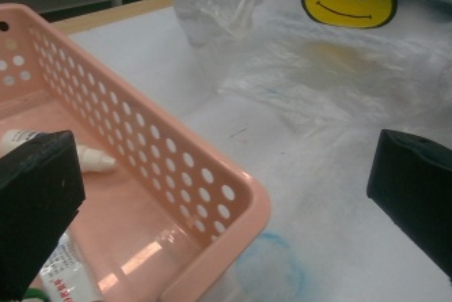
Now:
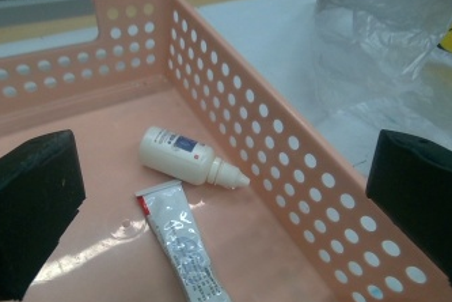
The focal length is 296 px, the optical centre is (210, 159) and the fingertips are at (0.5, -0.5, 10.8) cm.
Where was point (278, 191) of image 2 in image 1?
[139, 162]
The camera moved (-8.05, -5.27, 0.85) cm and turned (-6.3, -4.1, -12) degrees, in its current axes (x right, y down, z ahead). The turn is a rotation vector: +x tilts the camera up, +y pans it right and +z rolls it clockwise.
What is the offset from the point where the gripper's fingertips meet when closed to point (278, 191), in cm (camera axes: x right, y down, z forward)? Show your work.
Same point in image 1: (139, 162)
Lens distortion: small
Without the rotation = (139, 162) rotated by (6.3, 4.1, 12) degrees = (165, 117)
Shift in x = 165 − 278 = -113 px
Pixels from centre = 165 − 210 = -45 px
Depth = (focal length × move right − pixels from centre × move ahead) ÷ shift = (296 × (-8.05) − (-45) × 0.85) ÷ (-113) = (-2382.8 − (-38.25)) ÷ (-113) = -2344.55 ÷ (-113) = 20.7 cm
Right of the camera = (x − centre x) × depth ÷ focal length = (278 − 210) × 20.7 ÷ 296 = 4.8 cm
Down from the camera = (y − centre y) × depth ÷ focal length = (191 − 159) × 20.7 ÷ 296 = 2.2 cm
Offset = (right, down, depth) − fingertips = (4.8, 2.2, 20.7) − (0.5, -0.5, 10.8) = (4.3, 2.7, 9.9) cm
Between the fingers? no
